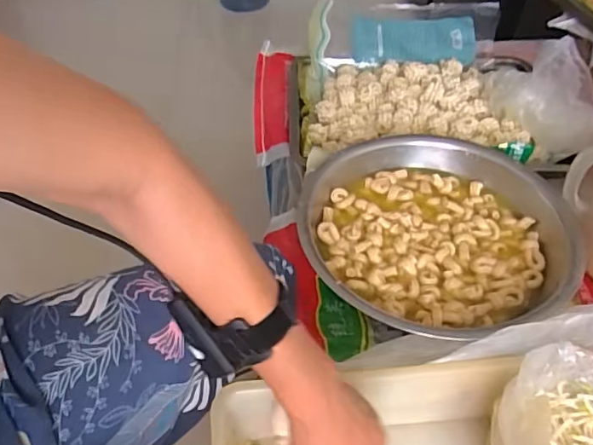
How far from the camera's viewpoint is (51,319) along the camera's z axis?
44.4 centimetres

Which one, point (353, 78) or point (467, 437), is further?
point (353, 78)

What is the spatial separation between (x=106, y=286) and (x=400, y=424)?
1.062 ft

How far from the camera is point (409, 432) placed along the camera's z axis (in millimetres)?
531

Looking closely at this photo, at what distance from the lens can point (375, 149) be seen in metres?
0.732

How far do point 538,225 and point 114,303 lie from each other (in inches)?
20.16

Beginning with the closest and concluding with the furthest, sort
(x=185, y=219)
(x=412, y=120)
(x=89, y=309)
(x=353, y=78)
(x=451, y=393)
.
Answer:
(x=185, y=219)
(x=89, y=309)
(x=451, y=393)
(x=412, y=120)
(x=353, y=78)

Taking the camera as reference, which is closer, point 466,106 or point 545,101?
point 545,101

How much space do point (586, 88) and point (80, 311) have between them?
2.547 ft

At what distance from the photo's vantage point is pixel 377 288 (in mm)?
593

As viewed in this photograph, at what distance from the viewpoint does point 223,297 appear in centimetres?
32.3

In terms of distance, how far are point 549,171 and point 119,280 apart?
610 millimetres

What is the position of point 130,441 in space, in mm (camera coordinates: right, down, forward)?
(-161, 212, 497)

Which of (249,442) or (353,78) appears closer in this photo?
(249,442)

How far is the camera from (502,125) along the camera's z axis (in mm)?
825

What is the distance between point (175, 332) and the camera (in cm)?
48.3

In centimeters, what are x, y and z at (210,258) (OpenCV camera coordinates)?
(-5.2, 2.2, 31.1)

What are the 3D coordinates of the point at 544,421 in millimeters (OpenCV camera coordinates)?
(196, 157, 422)

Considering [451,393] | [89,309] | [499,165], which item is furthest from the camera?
[499,165]

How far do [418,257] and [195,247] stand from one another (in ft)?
1.266

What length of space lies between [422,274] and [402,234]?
6.2 centimetres

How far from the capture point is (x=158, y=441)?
1.722 ft

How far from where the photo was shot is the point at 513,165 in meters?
0.703
